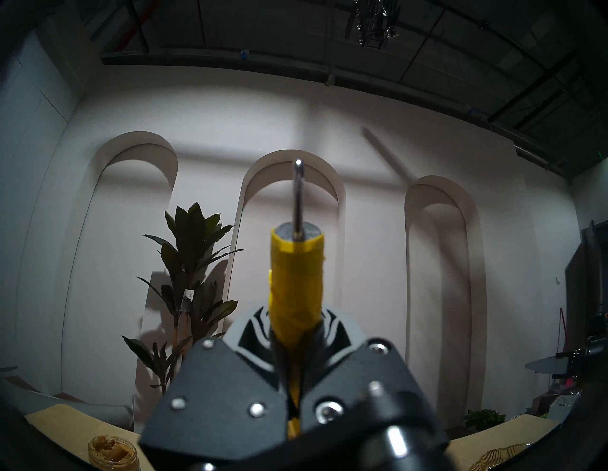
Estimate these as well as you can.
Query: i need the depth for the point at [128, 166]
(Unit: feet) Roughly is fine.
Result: Estimated at 6 ft.
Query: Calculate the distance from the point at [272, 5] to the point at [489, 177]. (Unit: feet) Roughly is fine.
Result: Somewhere around 12 ft.
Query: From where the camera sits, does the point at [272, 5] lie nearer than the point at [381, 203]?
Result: No
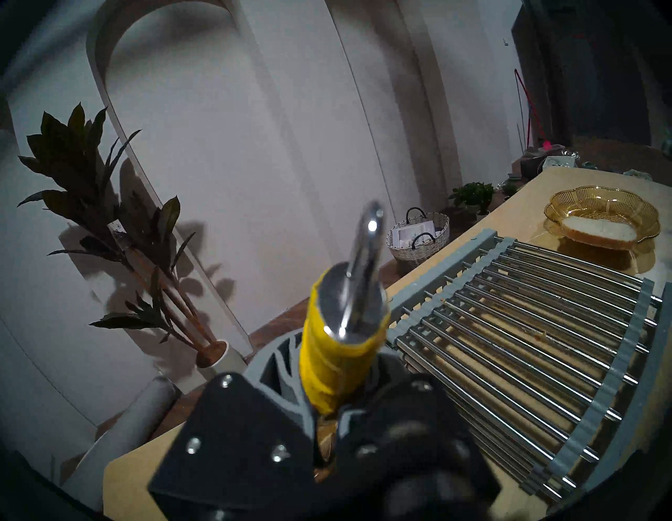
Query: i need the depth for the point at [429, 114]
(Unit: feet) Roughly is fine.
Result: Estimated at 6 ft.
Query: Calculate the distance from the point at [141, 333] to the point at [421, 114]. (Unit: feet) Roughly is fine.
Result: Somewhere around 8 ft.
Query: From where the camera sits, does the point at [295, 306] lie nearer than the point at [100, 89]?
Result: No
